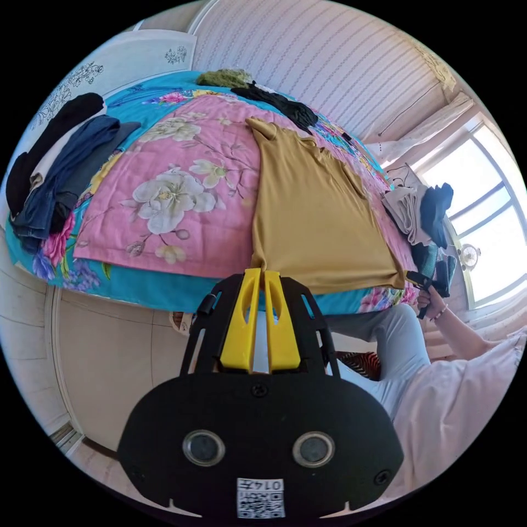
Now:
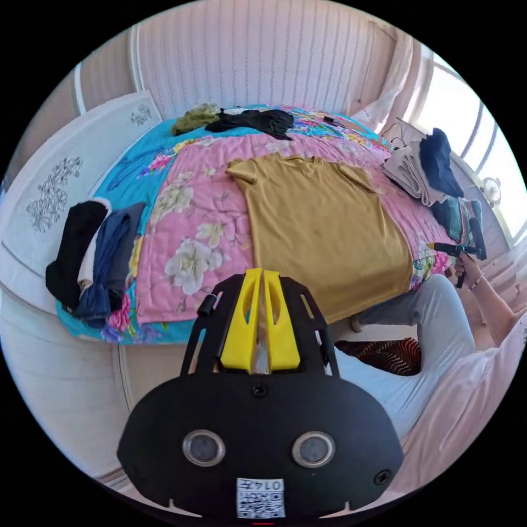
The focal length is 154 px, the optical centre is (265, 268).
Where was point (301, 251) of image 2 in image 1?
[304, 231]
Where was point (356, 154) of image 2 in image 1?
[363, 174]
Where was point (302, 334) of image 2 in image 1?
on the gripper
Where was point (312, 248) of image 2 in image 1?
[314, 233]
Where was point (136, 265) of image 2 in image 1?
[100, 181]
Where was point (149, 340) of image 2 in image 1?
[82, 286]
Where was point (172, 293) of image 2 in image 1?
[132, 226]
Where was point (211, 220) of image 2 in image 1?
[214, 160]
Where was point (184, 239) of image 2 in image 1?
[172, 167]
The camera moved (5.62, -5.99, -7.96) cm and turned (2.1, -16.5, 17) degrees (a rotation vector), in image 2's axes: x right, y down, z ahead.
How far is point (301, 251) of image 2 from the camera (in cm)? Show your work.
Same point in image 1: (304, 231)
Lens distortion: small
Without the rotation = (304, 231) rotated by (-2.1, 16.5, -17) degrees = (341, 215)
Disparity in x = 341 - 301 = 40 px
Pixels from centre = 341 - 265 = 76 px
Depth = (focal length * move right - pixels from centre * move ahead) / disparity = (154 * 5.62 - 76 * (-7.96)) / 40 = (865.48 - (-604.96)) / 40 = 1470.44 / 40 = 36.8 cm
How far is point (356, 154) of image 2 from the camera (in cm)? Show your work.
Same point in image 1: (363, 174)
Lens distortion: too large to triangulate
Depth by eye ~ 64.5 cm
